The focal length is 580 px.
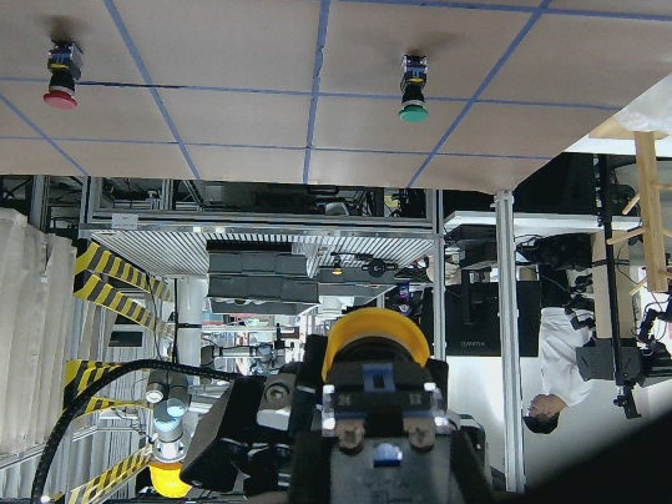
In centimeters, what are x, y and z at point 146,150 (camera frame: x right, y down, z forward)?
(-36.6, -19.6, 111.8)

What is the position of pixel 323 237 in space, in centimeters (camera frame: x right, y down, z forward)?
(-4.4, -5.0, 203.3)

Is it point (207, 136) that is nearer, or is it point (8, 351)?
point (207, 136)

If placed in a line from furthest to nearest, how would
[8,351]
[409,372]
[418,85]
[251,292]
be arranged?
[8,351] > [251,292] > [418,85] > [409,372]

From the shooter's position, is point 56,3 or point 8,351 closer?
point 56,3

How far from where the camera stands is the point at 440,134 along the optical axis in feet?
3.34

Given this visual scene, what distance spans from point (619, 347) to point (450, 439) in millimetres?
1567

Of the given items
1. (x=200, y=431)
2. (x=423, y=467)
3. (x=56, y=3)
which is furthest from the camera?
(x=56, y=3)

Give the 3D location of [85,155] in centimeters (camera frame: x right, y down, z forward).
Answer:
(-50.1, -19.3, 115.5)

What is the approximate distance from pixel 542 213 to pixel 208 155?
1.36 m

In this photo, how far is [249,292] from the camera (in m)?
2.12

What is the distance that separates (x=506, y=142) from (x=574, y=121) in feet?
0.42

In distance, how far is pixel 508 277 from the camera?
133.4cm

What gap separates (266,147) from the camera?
1.10 meters

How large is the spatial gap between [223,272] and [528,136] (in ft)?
4.43

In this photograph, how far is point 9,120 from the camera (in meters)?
0.98

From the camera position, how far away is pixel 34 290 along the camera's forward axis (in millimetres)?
3056

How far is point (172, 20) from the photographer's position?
0.68 m

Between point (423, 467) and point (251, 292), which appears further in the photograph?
point (251, 292)

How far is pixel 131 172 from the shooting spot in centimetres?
126.1

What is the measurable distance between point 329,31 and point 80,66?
32.8 cm

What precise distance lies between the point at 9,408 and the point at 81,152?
2.35 metres

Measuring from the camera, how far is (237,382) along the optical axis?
234 millimetres
